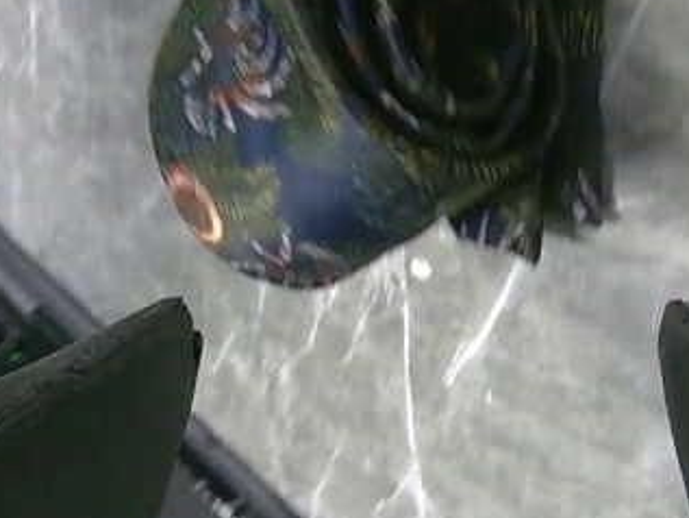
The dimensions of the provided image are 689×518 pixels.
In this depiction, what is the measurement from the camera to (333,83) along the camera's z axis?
13.6 cm

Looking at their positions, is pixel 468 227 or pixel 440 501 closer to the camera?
pixel 468 227

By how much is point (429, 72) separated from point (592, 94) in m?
0.043

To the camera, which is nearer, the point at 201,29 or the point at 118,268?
the point at 201,29

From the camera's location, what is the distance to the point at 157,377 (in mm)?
137

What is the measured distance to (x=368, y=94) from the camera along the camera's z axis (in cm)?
13.7

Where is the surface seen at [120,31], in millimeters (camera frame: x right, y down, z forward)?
(-85, -88, 337)

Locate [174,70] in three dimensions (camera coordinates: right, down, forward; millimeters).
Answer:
(-33, -37, 173)

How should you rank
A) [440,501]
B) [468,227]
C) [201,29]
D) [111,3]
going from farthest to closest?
[111,3]
[440,501]
[468,227]
[201,29]

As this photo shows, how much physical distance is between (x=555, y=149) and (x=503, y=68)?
0.032 metres

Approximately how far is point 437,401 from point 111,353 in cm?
13.5

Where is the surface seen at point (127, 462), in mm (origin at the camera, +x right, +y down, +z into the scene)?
(-30, 28, 125)

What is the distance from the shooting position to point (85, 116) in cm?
39.3

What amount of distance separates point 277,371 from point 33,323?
295 mm

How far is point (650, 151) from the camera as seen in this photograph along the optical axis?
6.26 inches

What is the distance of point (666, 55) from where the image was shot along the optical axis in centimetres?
15.0

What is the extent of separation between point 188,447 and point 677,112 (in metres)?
0.327

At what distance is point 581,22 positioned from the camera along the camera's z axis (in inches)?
6.31

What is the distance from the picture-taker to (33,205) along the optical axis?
495 millimetres

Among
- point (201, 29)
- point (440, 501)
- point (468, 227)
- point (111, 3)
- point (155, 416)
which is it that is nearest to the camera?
point (155, 416)

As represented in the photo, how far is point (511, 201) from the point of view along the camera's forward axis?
175 mm

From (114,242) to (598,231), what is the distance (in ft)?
0.926

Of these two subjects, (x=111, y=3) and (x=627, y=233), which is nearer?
(x=627, y=233)
